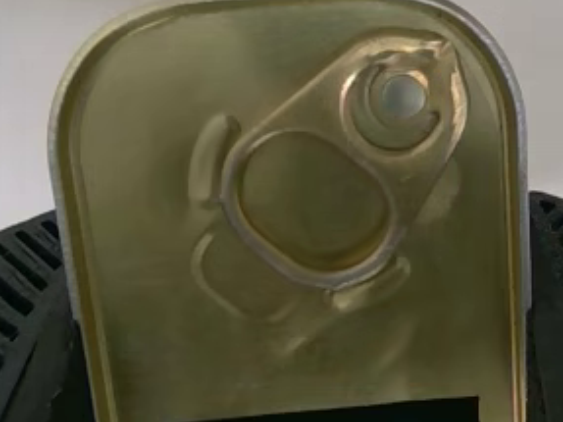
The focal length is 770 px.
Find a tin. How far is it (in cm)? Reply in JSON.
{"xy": [291, 350], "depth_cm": 9.3}
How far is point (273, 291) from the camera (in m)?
0.09
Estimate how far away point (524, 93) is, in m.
0.23
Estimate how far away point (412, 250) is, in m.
0.09
